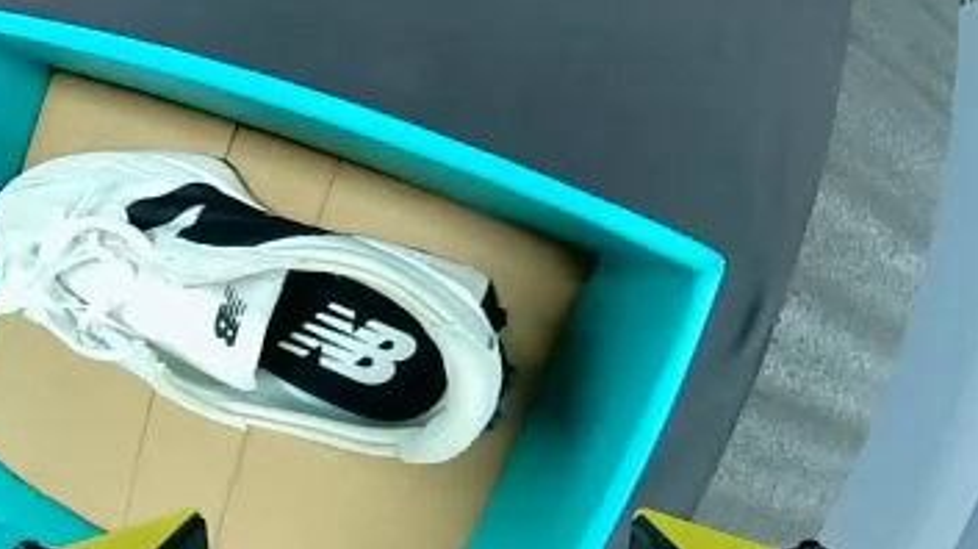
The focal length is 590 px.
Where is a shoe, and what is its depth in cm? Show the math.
Pixel: (247, 314)
Opposite edges: (199, 411), (282, 217)
Apparent size = √((282 − 199)² + (411 − 217)²) = 211 px
Actual size ≈ 8.6 cm
Depth = focal length × actual size / apparent size = 590 × 8.6 / 211 = 24.0 cm
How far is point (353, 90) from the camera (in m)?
0.308
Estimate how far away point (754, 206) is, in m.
0.307
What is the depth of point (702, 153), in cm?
30.5
